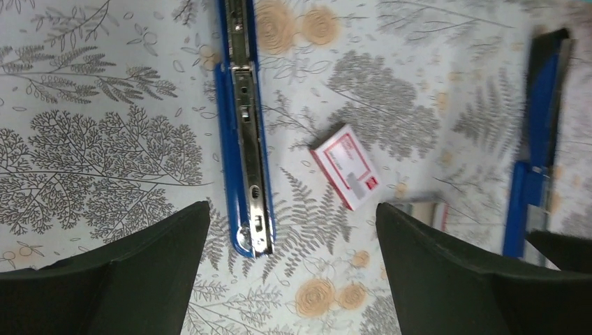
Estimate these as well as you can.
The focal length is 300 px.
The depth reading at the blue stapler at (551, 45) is 11.9 inches.
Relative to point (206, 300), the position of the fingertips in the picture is higher.
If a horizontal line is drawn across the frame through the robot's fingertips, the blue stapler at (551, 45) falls above it.
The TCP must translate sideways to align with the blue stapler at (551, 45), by 10.3 inches to the right.
